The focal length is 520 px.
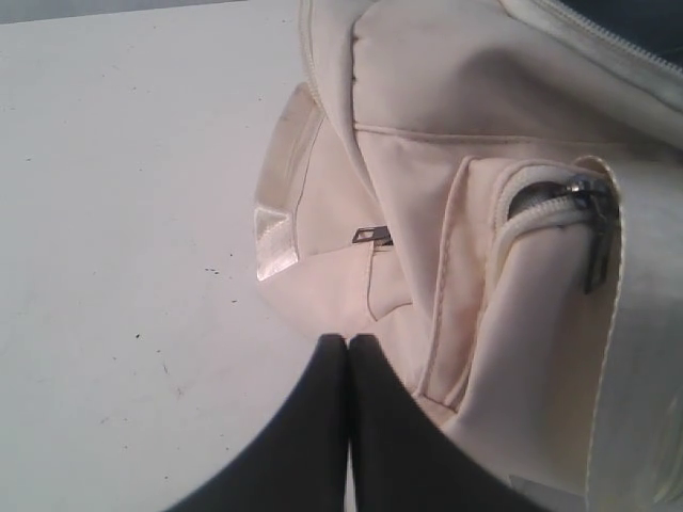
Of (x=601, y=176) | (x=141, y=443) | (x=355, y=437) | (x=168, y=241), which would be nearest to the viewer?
(x=355, y=437)

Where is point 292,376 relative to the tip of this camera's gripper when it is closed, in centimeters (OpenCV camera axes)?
(-2.4, 3.6, 12.7)

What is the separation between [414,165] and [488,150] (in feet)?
0.07

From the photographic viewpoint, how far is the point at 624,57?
14.3 centimetres

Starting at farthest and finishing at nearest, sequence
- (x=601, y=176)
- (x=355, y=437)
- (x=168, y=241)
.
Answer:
(x=168, y=241), (x=601, y=176), (x=355, y=437)

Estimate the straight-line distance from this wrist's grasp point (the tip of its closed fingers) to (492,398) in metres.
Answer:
0.05

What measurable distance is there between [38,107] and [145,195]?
18.0 centimetres

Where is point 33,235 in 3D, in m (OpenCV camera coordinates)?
(-0.189, 0.002, 0.328)

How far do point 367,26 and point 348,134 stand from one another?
32mm

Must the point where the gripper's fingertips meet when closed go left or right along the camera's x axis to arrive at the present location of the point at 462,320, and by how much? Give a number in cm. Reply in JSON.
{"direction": "right", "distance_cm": 3.4}

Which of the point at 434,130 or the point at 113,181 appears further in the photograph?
the point at 113,181

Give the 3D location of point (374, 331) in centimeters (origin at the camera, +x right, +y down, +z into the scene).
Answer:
(1.3, 3.9, 20.7)

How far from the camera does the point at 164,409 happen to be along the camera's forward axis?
23.7 centimetres

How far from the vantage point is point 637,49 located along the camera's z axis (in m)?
0.14

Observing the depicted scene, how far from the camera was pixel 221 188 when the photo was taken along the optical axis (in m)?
0.36

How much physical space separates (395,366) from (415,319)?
0.083 feet

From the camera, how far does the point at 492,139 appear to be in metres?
0.16

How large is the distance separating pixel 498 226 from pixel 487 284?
0.058 ft

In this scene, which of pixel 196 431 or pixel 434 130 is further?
pixel 196 431

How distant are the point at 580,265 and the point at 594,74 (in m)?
0.05

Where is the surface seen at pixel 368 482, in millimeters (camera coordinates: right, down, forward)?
(4, 31, 66)

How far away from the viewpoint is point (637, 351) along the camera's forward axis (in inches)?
5.64

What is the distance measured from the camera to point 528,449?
6.32 inches

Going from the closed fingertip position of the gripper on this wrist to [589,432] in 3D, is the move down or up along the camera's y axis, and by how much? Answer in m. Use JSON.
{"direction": "down", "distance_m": 0.026}

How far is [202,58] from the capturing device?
0.52 metres

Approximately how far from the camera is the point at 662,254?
0.14m

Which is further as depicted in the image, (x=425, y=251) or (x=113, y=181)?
(x=113, y=181)
